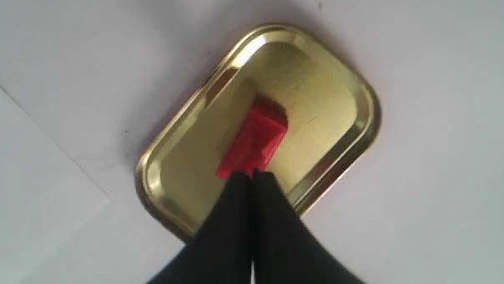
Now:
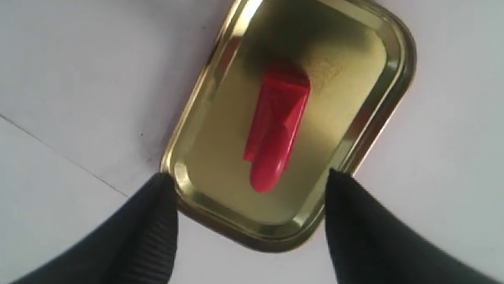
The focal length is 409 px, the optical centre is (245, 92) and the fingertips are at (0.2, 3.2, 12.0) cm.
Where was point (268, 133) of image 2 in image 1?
[245, 157]
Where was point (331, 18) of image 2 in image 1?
[318, 74]
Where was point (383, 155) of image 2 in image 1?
[334, 200]
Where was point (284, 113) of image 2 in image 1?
[262, 143]
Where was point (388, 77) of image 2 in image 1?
[353, 134]
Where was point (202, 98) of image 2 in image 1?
[190, 112]
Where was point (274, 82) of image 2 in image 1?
[257, 114]
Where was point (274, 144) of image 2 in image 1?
[249, 168]
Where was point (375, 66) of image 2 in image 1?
[344, 122]
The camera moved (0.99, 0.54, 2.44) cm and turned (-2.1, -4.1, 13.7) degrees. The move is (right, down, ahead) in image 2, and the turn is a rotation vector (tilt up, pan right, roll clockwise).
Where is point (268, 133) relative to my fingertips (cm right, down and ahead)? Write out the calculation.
Same point in image 1: (245, 157)
Lens distortion: small
Corrected for the turn = (245, 157) rotated by (2.1, 4.1, -13.7) degrees = (288, 137)
Parallax in x = 288 − 268 = 20 px
Pixels from centre = 288 − 245 = 43 px
Depth = (focal length × move right − pixels from centre × move ahead) / parallax = (409 × 0.99 − 43 × 2.44) / 20 = (404.91 − 104.92) / 20 = 299.99 / 20 = 15.0 cm
Right of the camera = (x − centre x) × depth / focal length = (268 − 245) × 15.0 / 409 = 0.8 cm
Down from the camera = (y − centre y) × depth / focal length = (133 − 92) × 15.0 / 409 = 1.5 cm
Offset = (right, down, depth) − fingertips = (0.8, 1.5, 15.0) − (0.2, 3.2, 12.0) = (0.6, -1.7, 3.0) cm
Would the fingertips close on that exact spot? no
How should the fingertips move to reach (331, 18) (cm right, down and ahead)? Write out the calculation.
Same point in image 1: (318, 74)
Lens distortion: small
Corrected for the turn = (318, 74) rotated by (2.1, 4.1, -13.7) degrees = (340, 38)
Parallax in y = 38 − 18 = 20 px
Pixels from centre = 38 − 92 = -54 px
Depth = (focal length × move down − pixels from centre × move ahead) / parallax = (409 × 0.54 − (-54) × 2.44) / 20 = (220.86 − (-131.76)) / 20 = 352.62 / 20 = 17.6 cm
Right of the camera = (x − centre x) × depth / focal length = (331 − 245) × 17.6 / 409 = 3.7 cm
Down from the camera = (y − centre y) × depth / focal length = (18 − 92) × 17.6 / 409 = -3.2 cm
Offset = (right, down, depth) − fingertips = (3.7, -3.2, 17.6) − (0.2, 3.2, 12.0) = (3.5, -6.4, 5.6) cm
Would the fingertips close on that exact spot? no
